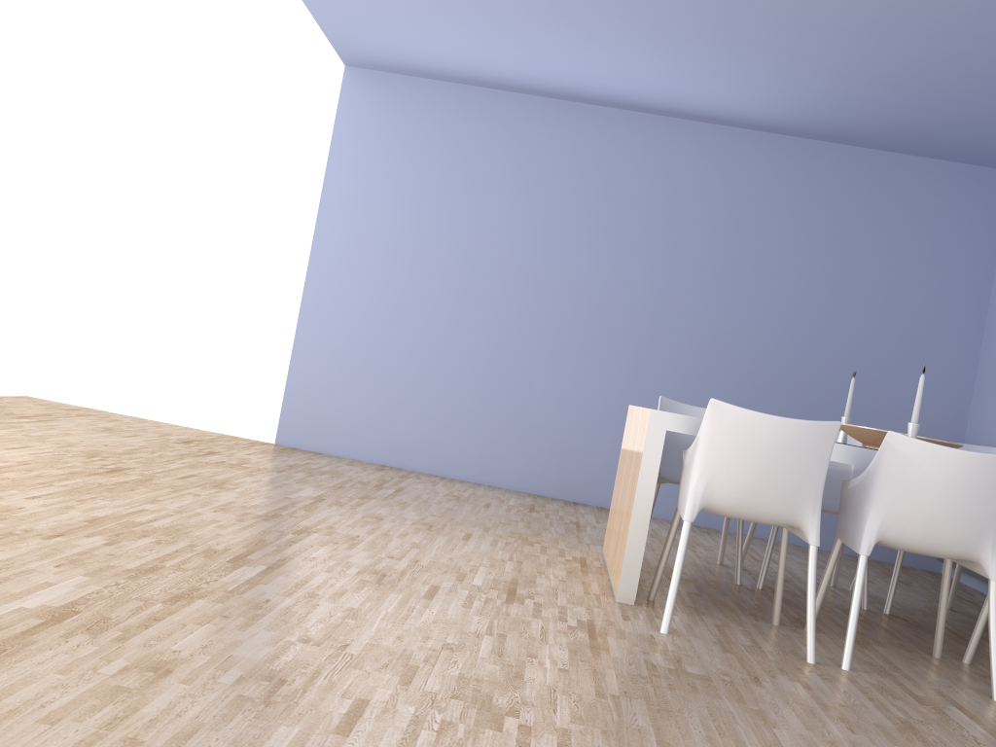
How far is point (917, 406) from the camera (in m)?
3.18
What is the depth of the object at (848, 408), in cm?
396.5
